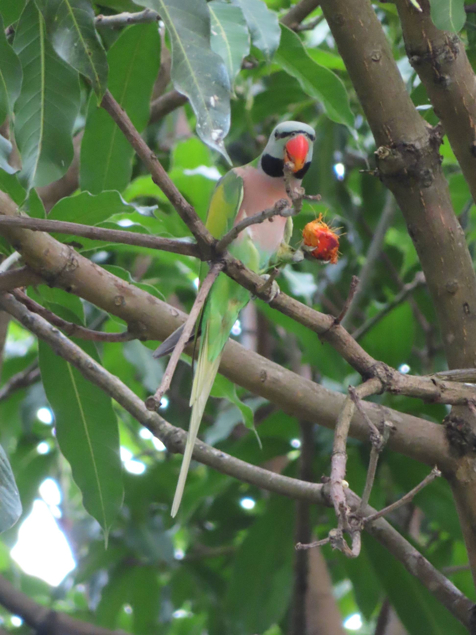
A gripper closing on the bird perched on branch needs an opening of about 0.073 metres.
The span of the bird perched on branch along its longest direction is 0.362 metres.
To fit around the elongated leaf at 84,430, the fingers should spread 0.055 metres.
From the bird perched on branch at 246,248 to the elongated leaf at 84,430 it is 0.216 metres.
